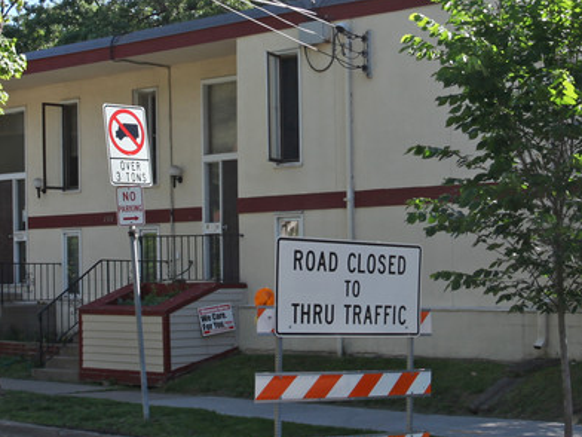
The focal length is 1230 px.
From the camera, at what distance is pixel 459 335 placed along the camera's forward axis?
17616 millimetres

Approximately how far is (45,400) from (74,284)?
6.43 meters

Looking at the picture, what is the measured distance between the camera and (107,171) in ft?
77.2

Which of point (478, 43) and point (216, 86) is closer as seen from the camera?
point (478, 43)

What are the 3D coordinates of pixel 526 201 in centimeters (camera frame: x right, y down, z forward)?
(213, -15, 1111)

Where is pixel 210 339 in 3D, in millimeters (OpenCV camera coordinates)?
(-1256, 1883, 19532)

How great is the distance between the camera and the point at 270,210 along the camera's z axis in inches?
784

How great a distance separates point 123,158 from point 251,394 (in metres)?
4.47

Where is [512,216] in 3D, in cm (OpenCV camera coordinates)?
(204, -2, 1126)

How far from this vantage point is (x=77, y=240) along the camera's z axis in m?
24.0

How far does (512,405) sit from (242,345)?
6.09 m

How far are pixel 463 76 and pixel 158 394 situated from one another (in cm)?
858

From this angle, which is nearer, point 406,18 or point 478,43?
point 478,43

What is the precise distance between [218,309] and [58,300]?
4.50 m

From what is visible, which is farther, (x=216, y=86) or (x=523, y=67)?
(x=216, y=86)

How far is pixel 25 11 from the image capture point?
4179 cm

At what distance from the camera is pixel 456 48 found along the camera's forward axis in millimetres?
11075

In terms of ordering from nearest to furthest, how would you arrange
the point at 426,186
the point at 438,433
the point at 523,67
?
the point at 523,67 < the point at 438,433 < the point at 426,186

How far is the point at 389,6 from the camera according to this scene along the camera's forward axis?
59.8 feet

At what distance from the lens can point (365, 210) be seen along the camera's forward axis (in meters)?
18.7

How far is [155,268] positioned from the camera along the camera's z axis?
2224 cm

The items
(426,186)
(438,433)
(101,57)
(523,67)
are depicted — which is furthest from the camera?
(101,57)

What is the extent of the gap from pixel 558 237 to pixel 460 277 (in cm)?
97
